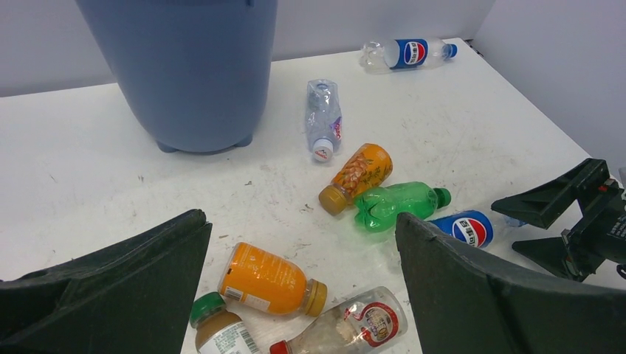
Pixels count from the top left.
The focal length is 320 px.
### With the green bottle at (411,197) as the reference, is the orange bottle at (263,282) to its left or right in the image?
left

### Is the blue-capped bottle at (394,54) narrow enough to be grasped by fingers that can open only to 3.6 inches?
Yep

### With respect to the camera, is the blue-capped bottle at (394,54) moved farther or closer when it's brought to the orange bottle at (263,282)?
closer

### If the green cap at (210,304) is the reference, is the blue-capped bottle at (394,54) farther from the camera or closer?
farther

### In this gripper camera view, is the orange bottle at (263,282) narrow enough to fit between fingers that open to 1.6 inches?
Nope

